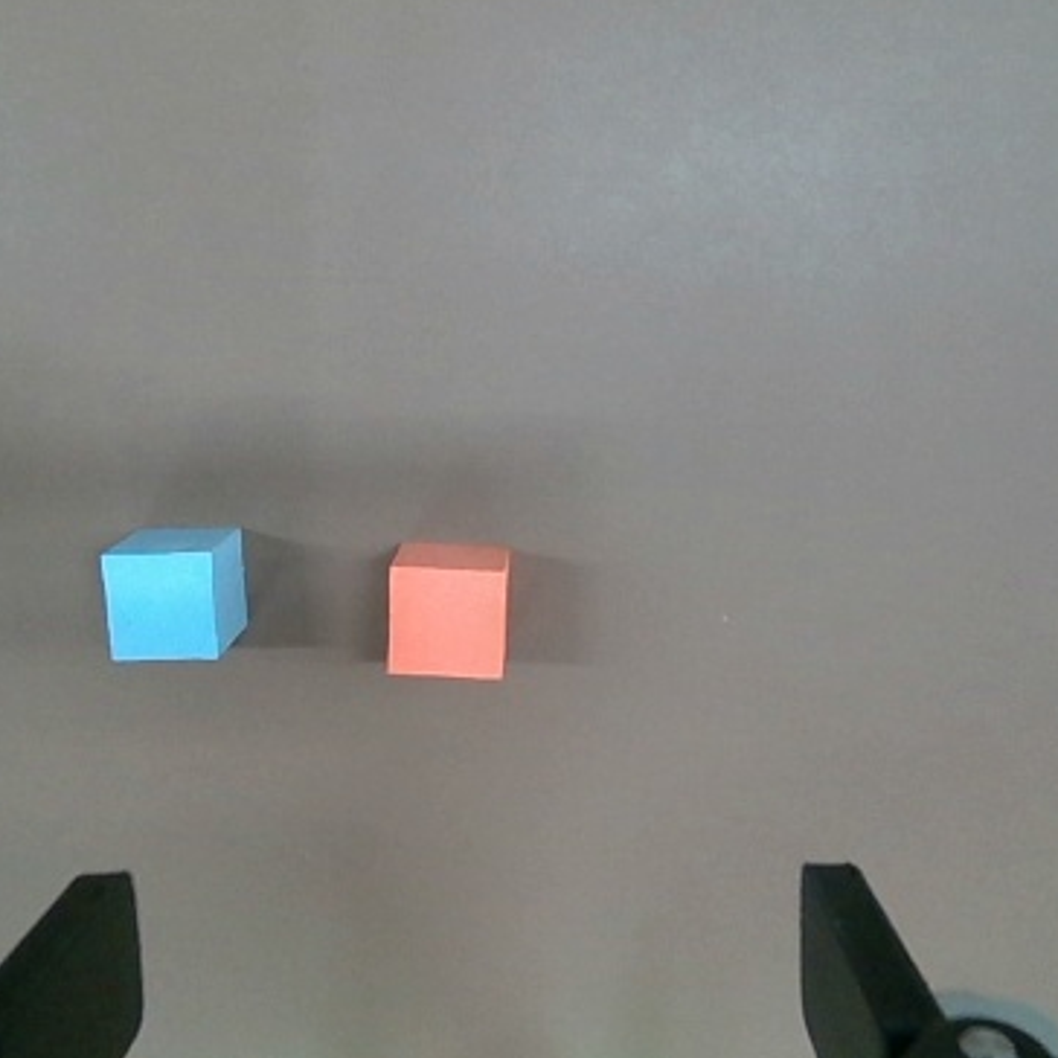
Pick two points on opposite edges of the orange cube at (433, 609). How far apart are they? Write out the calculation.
Real size ≈ 6.1 cm
Edges: (391, 607), (507, 613)
Size in the image = √((507 − 391)² + (613 − 607)²) = 116 px
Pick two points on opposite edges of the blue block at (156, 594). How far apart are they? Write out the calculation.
Real size ≈ 7.5 cm
Edges: (106, 597), (246, 591)
Size in the image = √((246 − 106)² + (597 − 591)²) = 140 px
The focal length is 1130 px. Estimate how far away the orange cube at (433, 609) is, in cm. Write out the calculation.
Depth = focal length × real size ÷ size in the image = 1130 × 6.1 ÷ 116 = 59.4 cm
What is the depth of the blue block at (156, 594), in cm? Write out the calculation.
Depth = focal length × real size ÷ size in the image = 1130 × 7.5 ÷ 140 = 60.5 cm
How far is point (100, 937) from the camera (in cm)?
14.0
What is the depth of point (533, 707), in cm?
66.7
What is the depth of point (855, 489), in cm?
64.3
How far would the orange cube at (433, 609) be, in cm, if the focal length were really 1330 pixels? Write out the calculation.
Depth = focal length × real size ÷ size in the image = 1330 × 6.1 ÷ 116 = 69.9 cm
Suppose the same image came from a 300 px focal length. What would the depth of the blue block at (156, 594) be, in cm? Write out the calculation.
Depth = focal length × real size ÷ size in the image = 300 × 7.5 ÷ 140 = 16.1 cm
